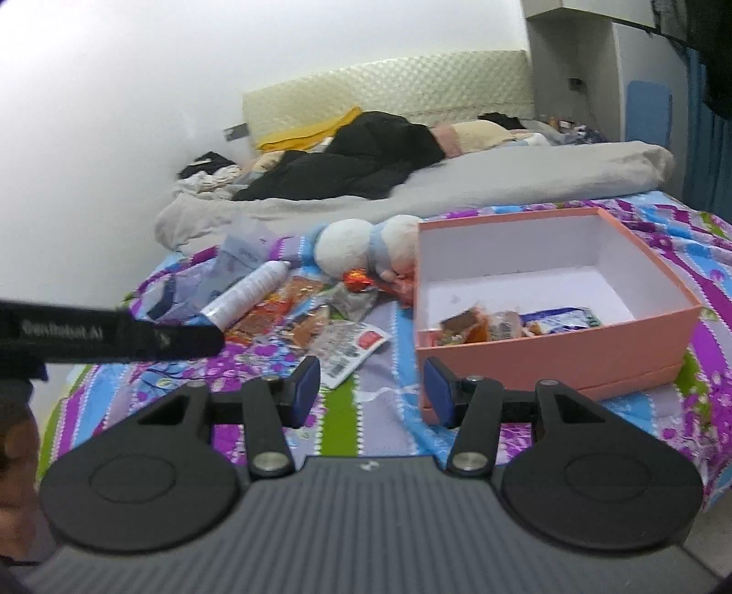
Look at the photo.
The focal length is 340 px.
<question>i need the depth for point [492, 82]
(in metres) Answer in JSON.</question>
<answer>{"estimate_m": 1.710}</answer>
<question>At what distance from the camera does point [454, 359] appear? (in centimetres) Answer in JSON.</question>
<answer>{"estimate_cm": 29.7}</answer>
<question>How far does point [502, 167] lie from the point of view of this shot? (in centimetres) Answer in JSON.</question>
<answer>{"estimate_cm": 88.4}</answer>
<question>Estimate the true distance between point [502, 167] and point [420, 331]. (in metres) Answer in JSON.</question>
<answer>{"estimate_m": 0.734}</answer>
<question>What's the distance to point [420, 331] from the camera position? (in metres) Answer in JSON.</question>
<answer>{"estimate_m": 0.352}</answer>
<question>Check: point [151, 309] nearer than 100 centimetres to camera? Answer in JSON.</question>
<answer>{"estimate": true}</answer>
